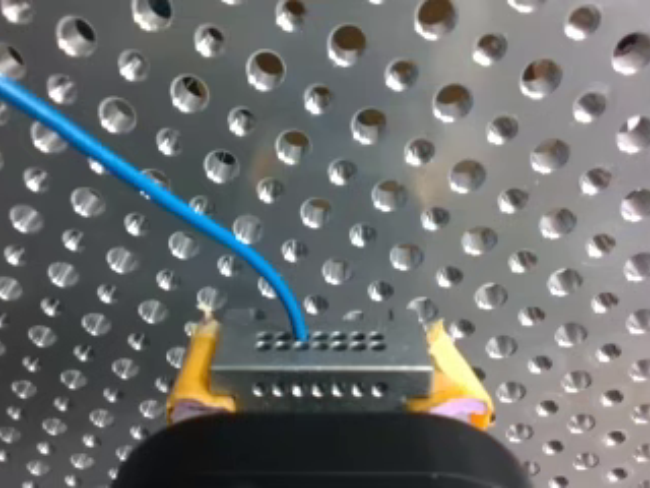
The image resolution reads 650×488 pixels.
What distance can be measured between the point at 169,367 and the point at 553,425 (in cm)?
13.0

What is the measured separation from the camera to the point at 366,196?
163mm

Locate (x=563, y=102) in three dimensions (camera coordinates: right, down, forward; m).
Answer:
(0.056, -0.033, 0.147)

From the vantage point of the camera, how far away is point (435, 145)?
15.4 cm

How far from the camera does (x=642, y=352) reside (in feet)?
0.62

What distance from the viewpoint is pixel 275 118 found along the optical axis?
0.15m

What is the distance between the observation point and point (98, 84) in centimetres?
15.0

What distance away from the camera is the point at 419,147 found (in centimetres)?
15.7

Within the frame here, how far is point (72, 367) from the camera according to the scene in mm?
204

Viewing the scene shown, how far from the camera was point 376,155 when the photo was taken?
0.514 ft

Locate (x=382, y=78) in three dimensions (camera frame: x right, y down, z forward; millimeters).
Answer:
(14, -39, 146)

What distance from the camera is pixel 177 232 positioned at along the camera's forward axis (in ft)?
0.57

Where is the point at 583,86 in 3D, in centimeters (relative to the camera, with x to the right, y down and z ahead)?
(6.0, -3.6, 14.5)

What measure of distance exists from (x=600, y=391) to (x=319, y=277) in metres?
0.10

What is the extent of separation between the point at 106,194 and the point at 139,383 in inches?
2.89

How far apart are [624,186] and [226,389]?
112 millimetres

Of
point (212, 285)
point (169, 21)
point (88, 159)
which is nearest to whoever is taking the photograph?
point (169, 21)

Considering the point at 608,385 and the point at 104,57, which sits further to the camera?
the point at 608,385

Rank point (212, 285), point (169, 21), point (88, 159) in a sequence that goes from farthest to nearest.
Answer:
point (212, 285) > point (88, 159) > point (169, 21)

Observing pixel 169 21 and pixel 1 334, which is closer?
pixel 169 21

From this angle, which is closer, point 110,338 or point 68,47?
point 68,47

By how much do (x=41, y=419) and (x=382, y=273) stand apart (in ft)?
0.46
